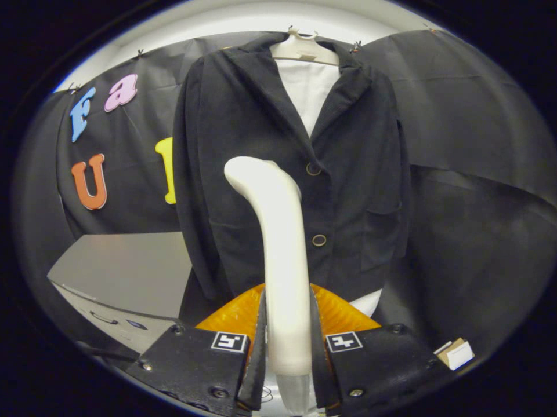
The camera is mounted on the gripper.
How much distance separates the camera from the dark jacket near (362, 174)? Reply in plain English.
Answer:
The z-distance from the camera to the dark jacket near (362, 174) is 27.5 centimetres.
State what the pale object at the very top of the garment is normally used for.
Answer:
It is a hanger, which is used for hanging up clothes.
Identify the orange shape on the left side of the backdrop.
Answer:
It is a decorative letter U.
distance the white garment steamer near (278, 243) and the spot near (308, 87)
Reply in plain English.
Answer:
Straight-line distance, the white garment steamer near (278, 243) to the spot near (308, 87): 27.3 centimetres.
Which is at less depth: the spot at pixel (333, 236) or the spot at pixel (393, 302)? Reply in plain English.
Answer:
Depth-wise, of the spot at pixel (333, 236) and the spot at pixel (393, 302), the nearer is the spot at pixel (333, 236).
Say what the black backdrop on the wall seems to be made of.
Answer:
It seems to be made of fabric.
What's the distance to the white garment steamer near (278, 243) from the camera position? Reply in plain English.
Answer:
From the lens, the white garment steamer near (278, 243) is about 12.2 centimetres away.
